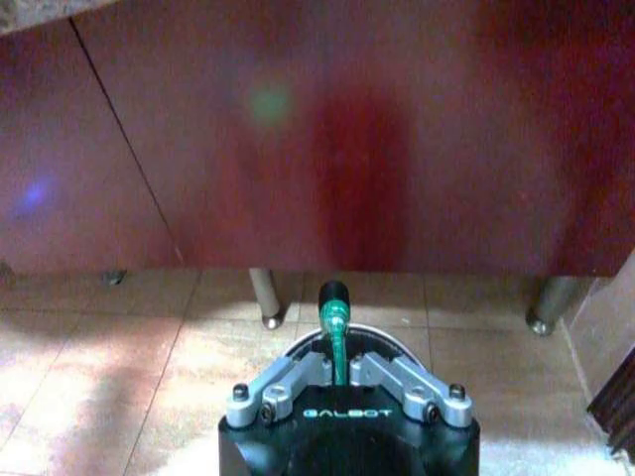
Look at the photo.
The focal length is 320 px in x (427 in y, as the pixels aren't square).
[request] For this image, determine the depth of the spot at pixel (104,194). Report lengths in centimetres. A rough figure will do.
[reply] 55
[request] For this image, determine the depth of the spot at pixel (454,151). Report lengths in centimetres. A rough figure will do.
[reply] 43
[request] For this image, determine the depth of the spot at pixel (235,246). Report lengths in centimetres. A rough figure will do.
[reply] 58
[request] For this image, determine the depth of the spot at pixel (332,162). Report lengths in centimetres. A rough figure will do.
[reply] 46
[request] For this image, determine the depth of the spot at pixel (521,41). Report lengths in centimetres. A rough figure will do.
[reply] 35
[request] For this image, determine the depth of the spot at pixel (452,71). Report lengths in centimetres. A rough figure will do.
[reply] 38
